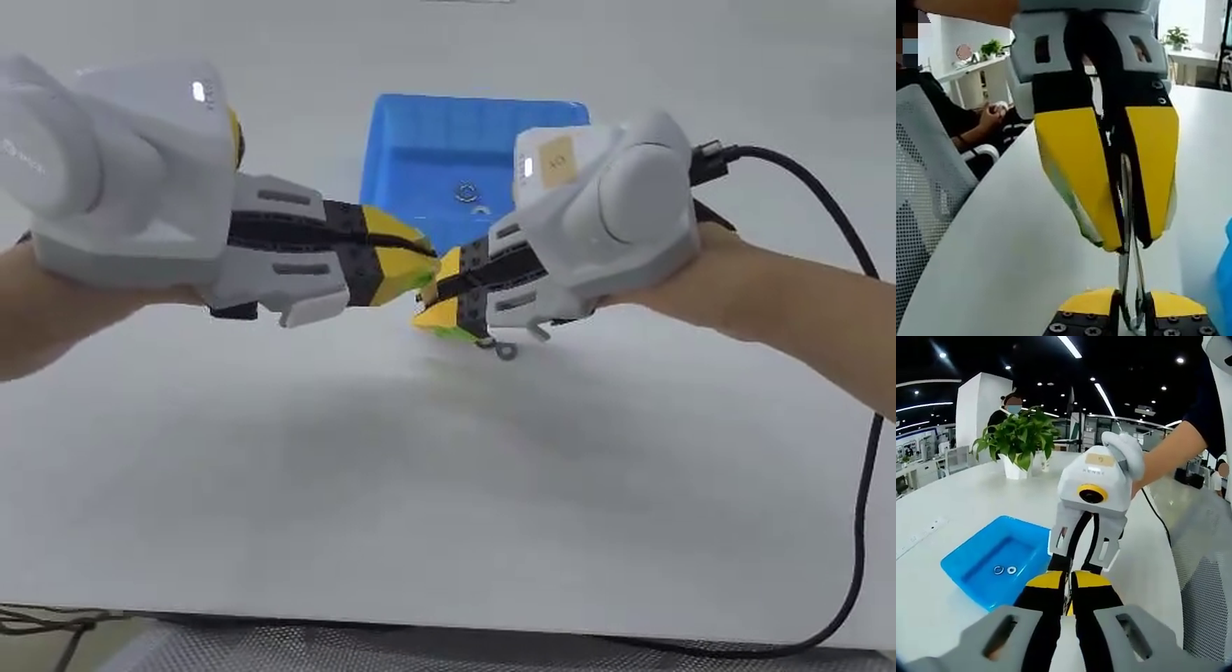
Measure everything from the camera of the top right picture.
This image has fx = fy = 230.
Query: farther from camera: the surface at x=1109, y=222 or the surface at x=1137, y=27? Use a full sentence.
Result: Between the surface at x=1137, y=27 and the surface at x=1109, y=222, the one that lies farther from the camera is the surface at x=1137, y=27.
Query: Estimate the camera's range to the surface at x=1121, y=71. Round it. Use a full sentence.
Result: The image puts the surface at x=1121, y=71 at a depth of 9 centimetres.
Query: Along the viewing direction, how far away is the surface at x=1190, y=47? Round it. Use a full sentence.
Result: The camera depth at the surface at x=1190, y=47 is 261 centimetres.
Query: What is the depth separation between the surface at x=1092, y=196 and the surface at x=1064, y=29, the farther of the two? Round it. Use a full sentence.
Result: The offset in depth of the surface at x=1064, y=29 relative to the surface at x=1092, y=196 is 4 centimetres.
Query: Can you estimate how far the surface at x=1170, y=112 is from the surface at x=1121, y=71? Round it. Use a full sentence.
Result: Between the surface at x=1121, y=71 and the surface at x=1170, y=112, the distance is 3 centimetres.
